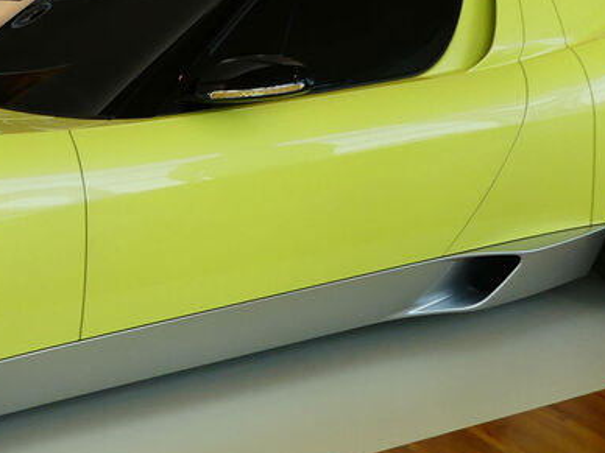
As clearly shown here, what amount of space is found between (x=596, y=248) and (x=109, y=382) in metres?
1.45

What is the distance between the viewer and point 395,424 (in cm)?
309

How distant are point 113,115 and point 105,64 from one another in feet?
0.63

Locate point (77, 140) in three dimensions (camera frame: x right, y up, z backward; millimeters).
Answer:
(-478, 182, -2645)

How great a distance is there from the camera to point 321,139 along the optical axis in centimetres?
292

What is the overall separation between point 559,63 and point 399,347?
33.6 inches

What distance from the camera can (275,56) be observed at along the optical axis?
2887mm

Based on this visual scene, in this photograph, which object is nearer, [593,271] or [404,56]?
[404,56]

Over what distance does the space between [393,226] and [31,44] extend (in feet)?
3.25

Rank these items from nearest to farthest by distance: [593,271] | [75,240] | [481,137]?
1. [75,240]
2. [481,137]
3. [593,271]

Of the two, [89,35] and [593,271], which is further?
[593,271]

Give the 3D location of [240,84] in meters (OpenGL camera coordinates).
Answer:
(-0.13, 0.30, -2.70)

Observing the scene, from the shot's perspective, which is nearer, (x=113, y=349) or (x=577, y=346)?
(x=113, y=349)

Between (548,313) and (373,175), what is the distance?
1005 mm

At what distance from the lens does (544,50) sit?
338 cm

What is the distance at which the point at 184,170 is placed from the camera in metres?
2.72

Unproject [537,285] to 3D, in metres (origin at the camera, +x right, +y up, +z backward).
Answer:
(0.62, -0.16, -3.53)

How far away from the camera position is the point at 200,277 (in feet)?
9.28

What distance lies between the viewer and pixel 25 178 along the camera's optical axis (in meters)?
2.55

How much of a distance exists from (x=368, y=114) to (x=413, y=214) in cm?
28

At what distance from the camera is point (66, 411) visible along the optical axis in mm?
3037

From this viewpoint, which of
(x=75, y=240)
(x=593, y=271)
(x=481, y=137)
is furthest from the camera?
(x=593, y=271)

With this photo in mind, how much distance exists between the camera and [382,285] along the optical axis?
3187 mm
